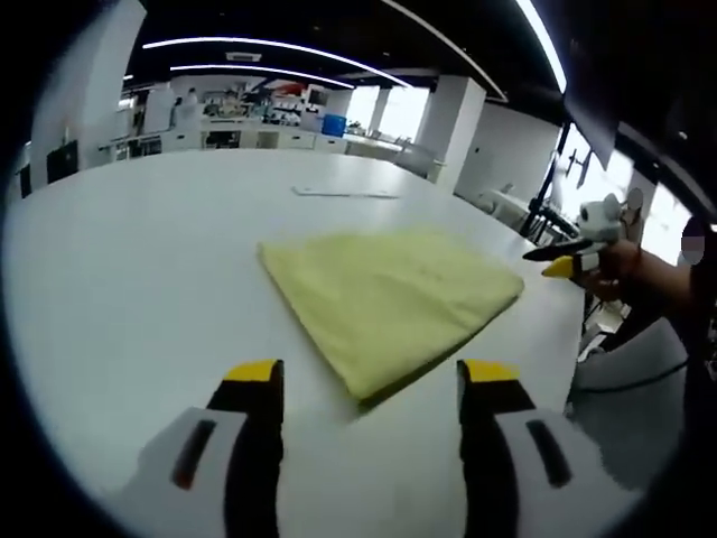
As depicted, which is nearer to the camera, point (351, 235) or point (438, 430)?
point (438, 430)

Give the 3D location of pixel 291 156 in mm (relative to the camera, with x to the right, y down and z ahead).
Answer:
(-295, -417, 817)

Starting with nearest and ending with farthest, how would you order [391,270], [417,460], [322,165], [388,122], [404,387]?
[417,460], [404,387], [391,270], [322,165], [388,122]

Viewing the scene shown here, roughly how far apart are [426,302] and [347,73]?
762.0 centimetres

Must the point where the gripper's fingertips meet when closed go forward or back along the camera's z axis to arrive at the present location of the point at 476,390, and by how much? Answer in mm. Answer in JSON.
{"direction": "back", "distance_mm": 48}

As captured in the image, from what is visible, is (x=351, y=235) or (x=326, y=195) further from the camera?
(x=326, y=195)

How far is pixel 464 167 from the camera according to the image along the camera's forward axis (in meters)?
4.843

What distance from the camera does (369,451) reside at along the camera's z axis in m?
0.123

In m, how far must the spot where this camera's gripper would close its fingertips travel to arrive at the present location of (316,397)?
0.063

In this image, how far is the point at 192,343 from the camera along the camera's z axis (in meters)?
0.147

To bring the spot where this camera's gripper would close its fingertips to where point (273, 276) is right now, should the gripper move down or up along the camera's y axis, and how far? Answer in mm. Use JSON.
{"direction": "up", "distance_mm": 38}

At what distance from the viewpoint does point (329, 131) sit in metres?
2.395

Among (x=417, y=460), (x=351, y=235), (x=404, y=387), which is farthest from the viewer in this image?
(x=351, y=235)

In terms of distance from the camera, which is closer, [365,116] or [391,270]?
[391,270]

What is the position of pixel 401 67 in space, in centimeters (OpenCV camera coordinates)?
(76.7, -449.1, 399.8)

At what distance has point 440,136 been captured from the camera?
12.567ft

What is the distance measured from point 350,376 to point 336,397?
0.021 meters

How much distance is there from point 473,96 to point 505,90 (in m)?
0.798

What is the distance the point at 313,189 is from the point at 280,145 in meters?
1.948

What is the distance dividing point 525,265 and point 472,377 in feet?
1.802

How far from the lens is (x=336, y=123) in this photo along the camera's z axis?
7.697 ft

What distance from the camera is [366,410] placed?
0.150m

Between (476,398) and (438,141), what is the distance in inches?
184.17

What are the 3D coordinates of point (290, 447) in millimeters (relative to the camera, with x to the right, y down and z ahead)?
(-50, 118, 112)

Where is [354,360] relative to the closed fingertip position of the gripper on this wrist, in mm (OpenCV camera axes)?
(-9, 29, 59)

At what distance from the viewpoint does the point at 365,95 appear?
229.39 inches

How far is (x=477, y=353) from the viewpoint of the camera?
0.224 metres
